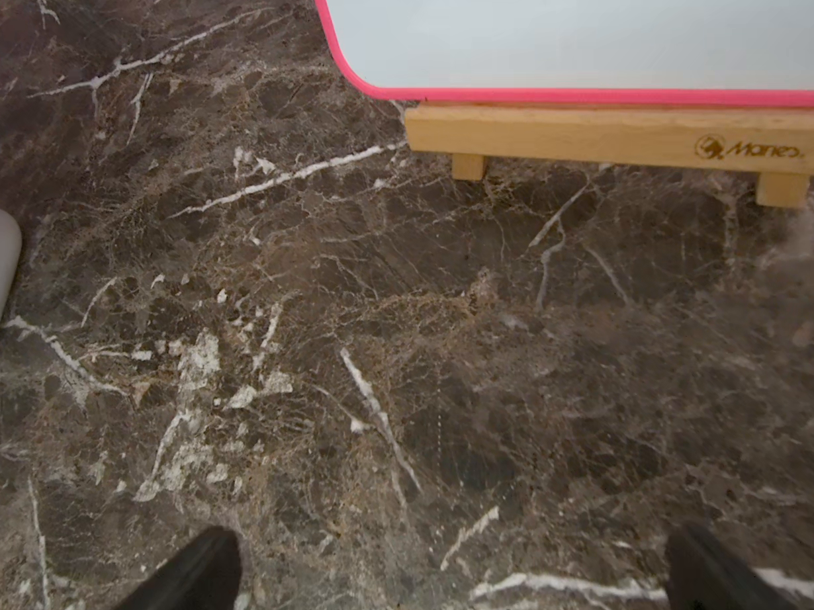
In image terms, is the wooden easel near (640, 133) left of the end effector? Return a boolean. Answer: false
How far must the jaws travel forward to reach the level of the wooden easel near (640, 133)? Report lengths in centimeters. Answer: 13.0
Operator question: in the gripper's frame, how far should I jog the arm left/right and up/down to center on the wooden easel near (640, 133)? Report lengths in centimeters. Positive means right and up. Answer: (7.9, 6.3)
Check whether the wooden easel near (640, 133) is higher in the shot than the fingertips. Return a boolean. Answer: true
